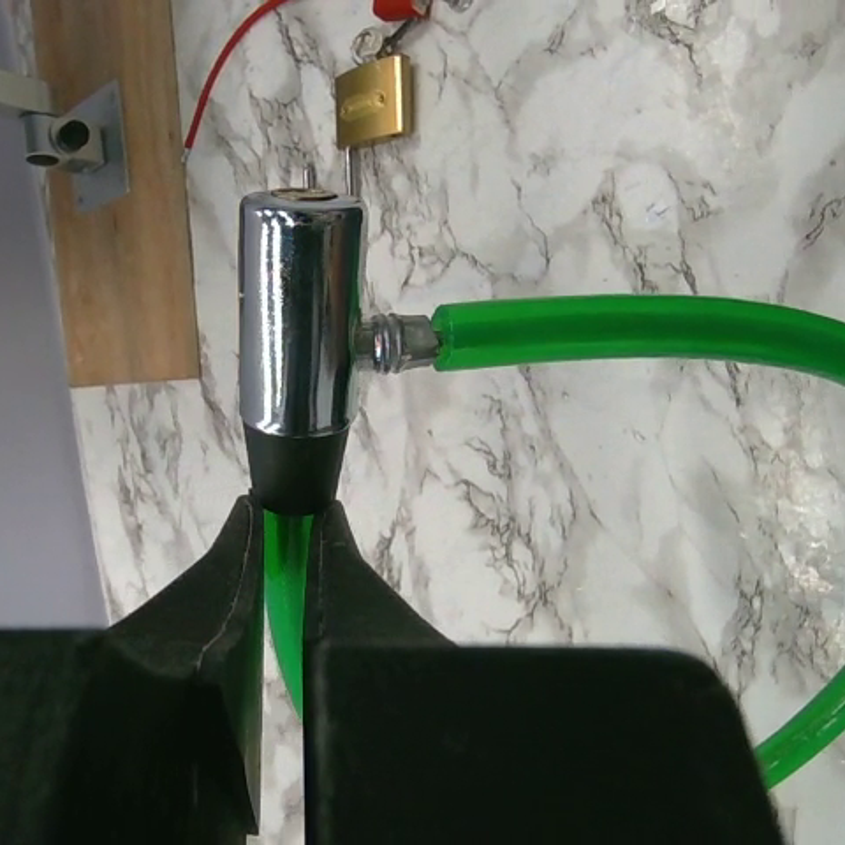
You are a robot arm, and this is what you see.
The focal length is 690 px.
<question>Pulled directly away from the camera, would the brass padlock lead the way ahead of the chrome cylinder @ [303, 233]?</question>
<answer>yes</answer>
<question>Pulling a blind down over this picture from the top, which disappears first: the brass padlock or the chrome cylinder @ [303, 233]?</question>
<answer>the brass padlock</answer>
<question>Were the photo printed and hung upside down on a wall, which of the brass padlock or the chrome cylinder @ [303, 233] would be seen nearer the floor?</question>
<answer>the brass padlock</answer>
